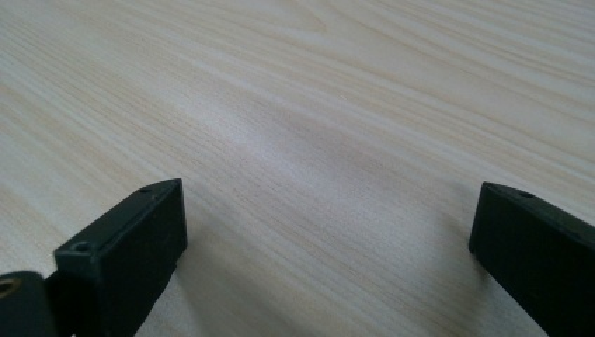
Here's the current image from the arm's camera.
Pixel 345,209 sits 10.4 centimetres from the camera.
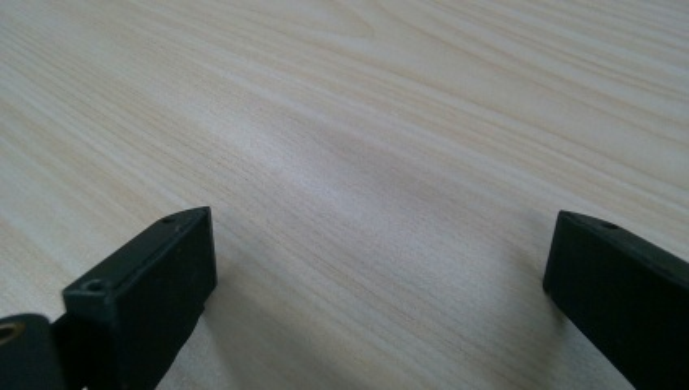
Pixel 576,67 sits 13.6 centimetres from the camera.
